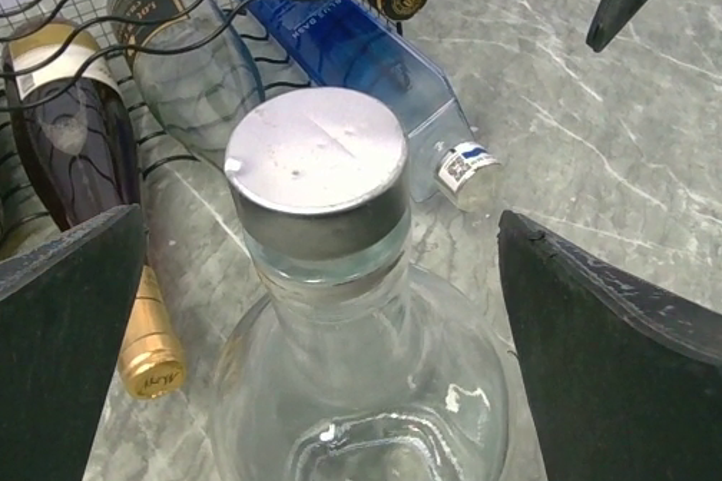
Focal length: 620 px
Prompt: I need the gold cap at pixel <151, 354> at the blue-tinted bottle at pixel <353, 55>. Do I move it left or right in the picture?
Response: right

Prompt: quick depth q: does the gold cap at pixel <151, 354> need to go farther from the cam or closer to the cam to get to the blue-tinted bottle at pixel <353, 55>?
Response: farther

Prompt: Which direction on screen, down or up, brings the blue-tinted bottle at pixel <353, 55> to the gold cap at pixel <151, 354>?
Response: down

